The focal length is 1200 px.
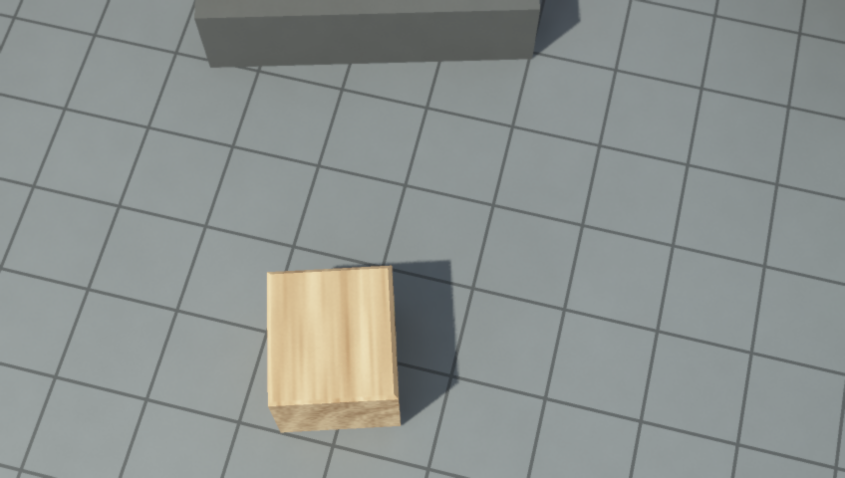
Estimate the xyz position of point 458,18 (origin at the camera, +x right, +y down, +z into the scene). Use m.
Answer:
(0.011, -0.065, 0.355)

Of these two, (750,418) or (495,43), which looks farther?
(495,43)

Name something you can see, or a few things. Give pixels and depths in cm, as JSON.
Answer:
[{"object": "block", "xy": [332, 349], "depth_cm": 30.9}]

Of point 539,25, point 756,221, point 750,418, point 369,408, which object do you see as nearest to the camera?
point 369,408

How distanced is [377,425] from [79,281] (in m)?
0.10

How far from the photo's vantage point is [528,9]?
1.153ft

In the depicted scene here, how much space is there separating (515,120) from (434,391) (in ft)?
0.29

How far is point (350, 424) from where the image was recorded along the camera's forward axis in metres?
0.33

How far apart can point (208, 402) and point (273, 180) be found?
0.07m

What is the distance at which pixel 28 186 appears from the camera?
0.36 meters

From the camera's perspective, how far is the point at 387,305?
314mm

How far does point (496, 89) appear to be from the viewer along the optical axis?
1.226ft

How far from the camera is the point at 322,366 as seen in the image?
12.11 inches

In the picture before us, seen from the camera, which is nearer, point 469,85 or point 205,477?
point 205,477

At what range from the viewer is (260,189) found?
0.36m

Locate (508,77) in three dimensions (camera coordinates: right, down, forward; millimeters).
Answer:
(27, -50, 375)

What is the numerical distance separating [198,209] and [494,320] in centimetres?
9.4

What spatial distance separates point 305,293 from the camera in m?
0.32
